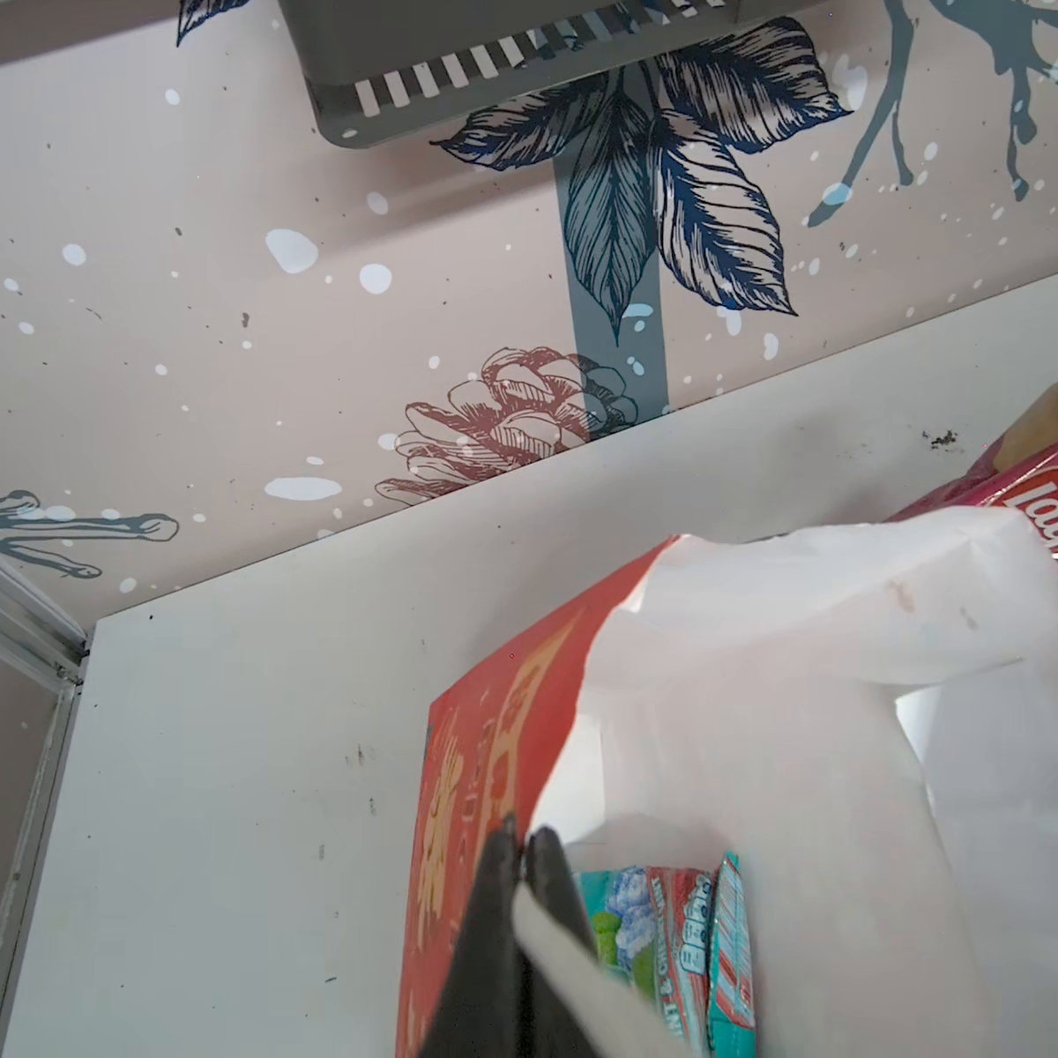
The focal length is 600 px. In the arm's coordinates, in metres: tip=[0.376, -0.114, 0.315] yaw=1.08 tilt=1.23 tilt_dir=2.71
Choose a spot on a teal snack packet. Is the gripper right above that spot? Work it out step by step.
Teal snack packet: at (677, 945)
Spot straight below the gripper: (616, 1043)
Offset right in the picture ≈ 0.034 m
Offset up in the picture ≈ 0.025 m
Picture right, in the arm's axes = (cos(yaw), sin(yaw)) = (cos(1.08), sin(1.08)) = (0.471, 0.882)
Picture up, in the arm's axes = (-sin(yaw), cos(yaw)) = (-0.882, 0.471)
Move = offset right × picture right + offset up × picture up = 0.034 × (0.471, 0.882) + 0.025 × (-0.882, 0.471) = (-0.006, 0.042) m
New position = tip + move = (0.376, -0.114) + (-0.006, 0.042) = (0.370, -0.072) m
Length of the move = √((-0.006)² + 0.042²) = 0.042 m
Lined up (within 0.02 m)? 0.042 ≥ 0.02, so no
